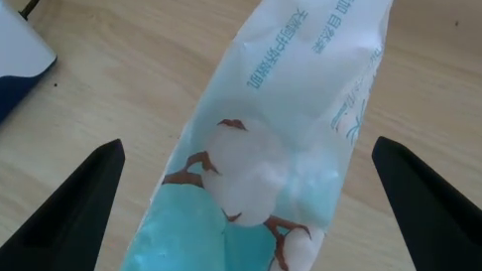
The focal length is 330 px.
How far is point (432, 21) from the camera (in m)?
0.275
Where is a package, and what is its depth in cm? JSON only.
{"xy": [220, 257], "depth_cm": 12.1}
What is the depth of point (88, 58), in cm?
27.4
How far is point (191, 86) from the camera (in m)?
0.262
